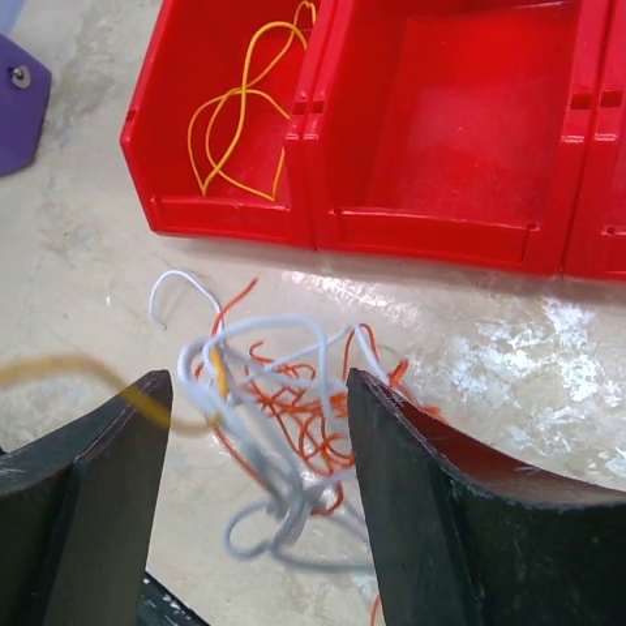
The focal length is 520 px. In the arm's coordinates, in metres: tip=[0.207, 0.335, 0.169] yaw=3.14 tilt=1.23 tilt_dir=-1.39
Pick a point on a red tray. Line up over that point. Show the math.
Red tray: at (620, 228)
Where the gripper would land: (386, 430)
Offset right in the image: about 0.115 m
Offset up in the image: about 0.072 m
Image right, in the arm's axes = (cos(yaw), sin(yaw)) = (cos(3.14), sin(3.14)) = (-1.000, 0.002)
Image up, in the arm's axes = (-sin(yaw), cos(yaw)) = (-0.002, -1.000)
Move = offset right * image right + offset up * image up = 0.115 * (-1.000, 0.002) + 0.072 * (-0.002, -1.000) = (-0.115, -0.072) m
Target = tip + move = (0.207, 0.335) + (-0.115, -0.072) = (0.092, 0.263) m
Length of the move = sqrt((-0.115)^2 + (-0.072)^2) = 0.136 m
Lined up before moving (within 0.02 m)? 0.136 >= 0.02, so no
